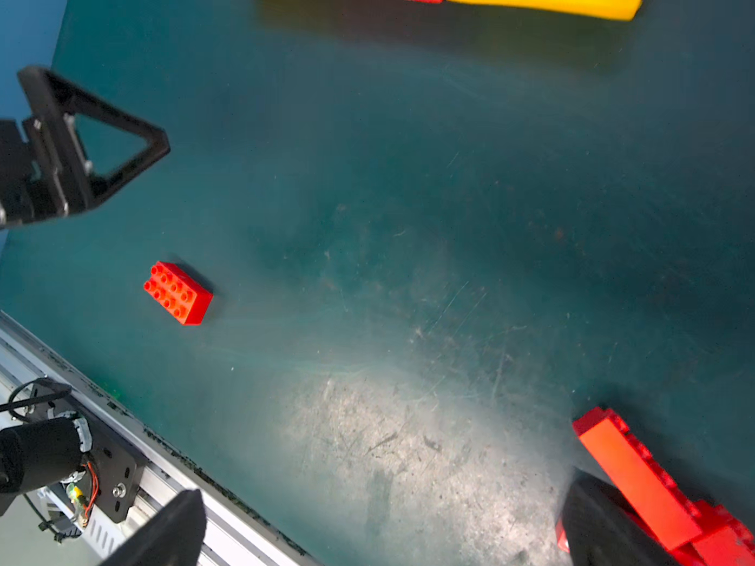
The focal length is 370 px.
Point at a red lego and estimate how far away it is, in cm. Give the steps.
Location: (171, 287)
Endpoints: (150, 272), (204, 314)
Size in the image = sqrt((204 - 150)**2 + (314 - 272)**2) = 68 px
True size ~ 6.5 cm
Distance = focal length * true size / size in the image = 370 * 6.5 / 68 = 35.4 cm
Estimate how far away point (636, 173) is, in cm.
22.7
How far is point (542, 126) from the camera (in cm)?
24.9
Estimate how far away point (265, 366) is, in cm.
32.3
